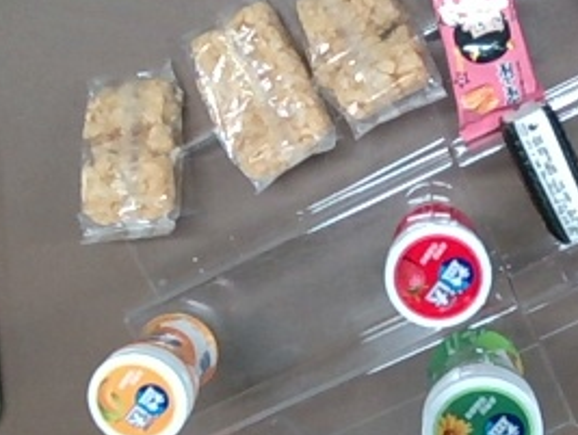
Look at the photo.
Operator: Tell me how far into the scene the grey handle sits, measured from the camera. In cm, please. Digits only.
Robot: Not found.
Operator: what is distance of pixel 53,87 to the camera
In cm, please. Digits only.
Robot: 61.9
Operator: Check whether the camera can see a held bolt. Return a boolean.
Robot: False
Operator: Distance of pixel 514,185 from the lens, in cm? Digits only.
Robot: 56.8
